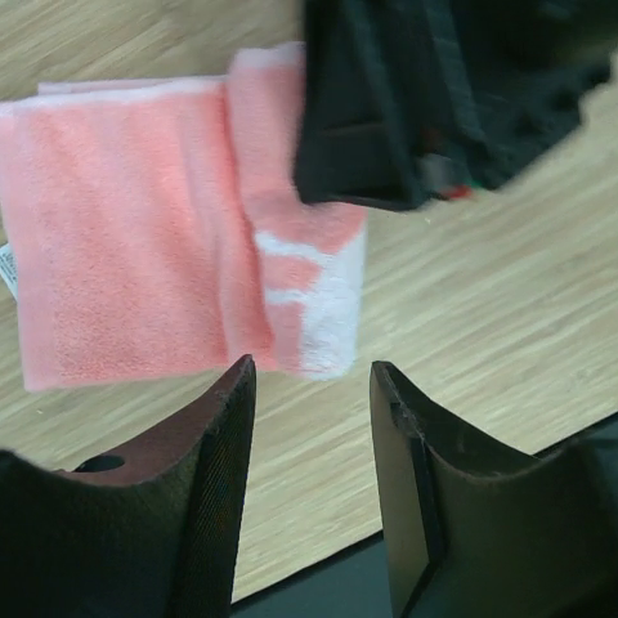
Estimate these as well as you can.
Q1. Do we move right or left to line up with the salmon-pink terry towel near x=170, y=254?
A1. Left

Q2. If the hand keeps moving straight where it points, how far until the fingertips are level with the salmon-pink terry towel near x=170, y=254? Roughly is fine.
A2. ~3 in

